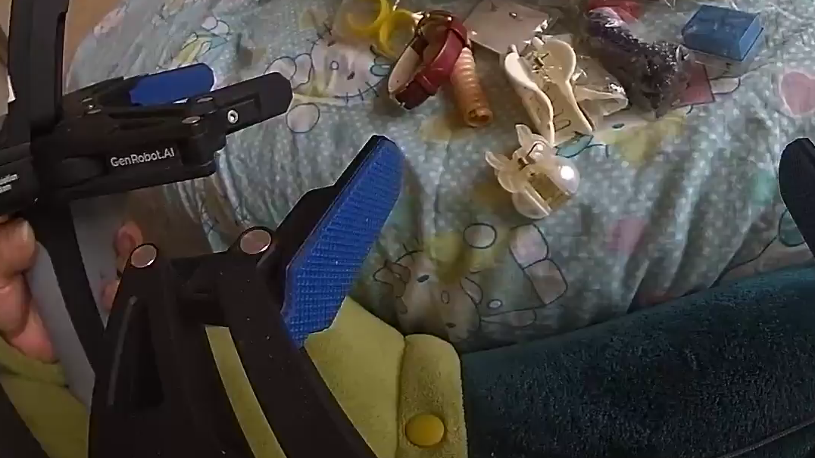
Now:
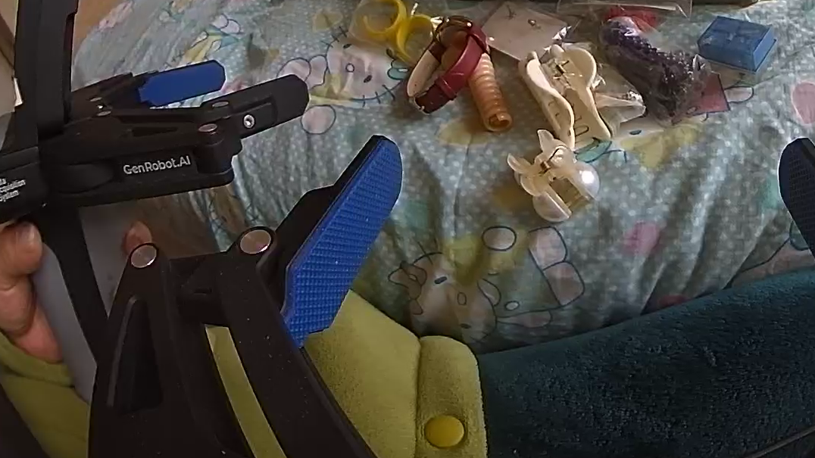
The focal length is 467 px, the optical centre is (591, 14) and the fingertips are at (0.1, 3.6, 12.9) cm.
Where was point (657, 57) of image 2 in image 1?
[640, 48]
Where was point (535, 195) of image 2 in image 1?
[514, 192]
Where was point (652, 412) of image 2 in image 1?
[631, 416]
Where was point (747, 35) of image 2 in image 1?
[733, 23]
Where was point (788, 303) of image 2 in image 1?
[776, 304]
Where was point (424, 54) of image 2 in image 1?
[406, 50]
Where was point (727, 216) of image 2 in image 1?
[713, 212]
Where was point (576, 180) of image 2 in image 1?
[555, 176]
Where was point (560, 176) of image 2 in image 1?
[538, 171]
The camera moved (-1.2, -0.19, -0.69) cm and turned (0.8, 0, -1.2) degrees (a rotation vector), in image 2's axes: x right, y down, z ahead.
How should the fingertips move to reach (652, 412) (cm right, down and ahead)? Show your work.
Same point in image 1: (631, 416)
Lens distortion: too large to triangulate
Estimated depth ≈ 13.0 cm
Right of the camera ≈ 2.4 cm
Down from the camera ≈ 15.5 cm
From the fingertips = (right, down, depth) - fingertips = (2.4, 15.5, 13.0) - (0.1, 3.6, 12.9) = (2.3, 11.9, 0.1) cm
Would the fingertips close on that exact spot? no
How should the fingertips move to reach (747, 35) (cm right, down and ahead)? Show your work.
Same point in image 1: (733, 23)
Lens distortion: too large to triangulate
Estimated depth ≈ 27.5 cm
Right of the camera ≈ 9.6 cm
Down from the camera ≈ 1.3 cm
From the fingertips = (right, down, depth) - fingertips = (9.6, 1.3, 27.5) - (0.1, 3.6, 12.9) = (9.5, -2.3, 14.6) cm
Would the fingertips close on that exact spot? no
